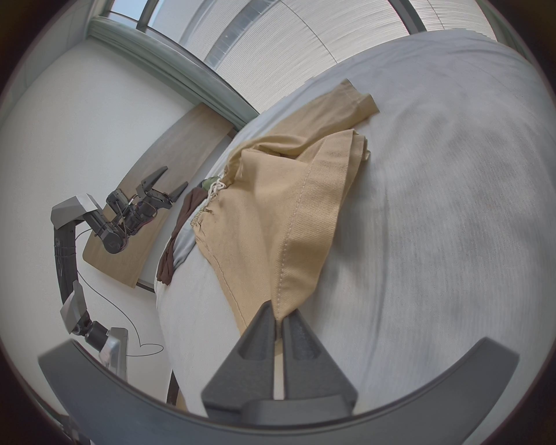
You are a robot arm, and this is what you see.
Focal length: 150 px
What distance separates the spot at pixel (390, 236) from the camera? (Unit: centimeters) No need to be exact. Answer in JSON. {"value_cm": 9}
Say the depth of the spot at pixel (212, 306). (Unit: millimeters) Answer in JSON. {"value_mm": 193}
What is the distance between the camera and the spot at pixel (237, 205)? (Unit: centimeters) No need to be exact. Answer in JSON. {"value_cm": 27}
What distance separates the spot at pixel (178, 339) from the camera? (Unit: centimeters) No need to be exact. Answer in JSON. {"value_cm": 22}
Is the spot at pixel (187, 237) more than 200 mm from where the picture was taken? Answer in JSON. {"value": true}
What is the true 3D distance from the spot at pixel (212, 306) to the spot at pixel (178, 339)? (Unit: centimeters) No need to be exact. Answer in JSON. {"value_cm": 15}
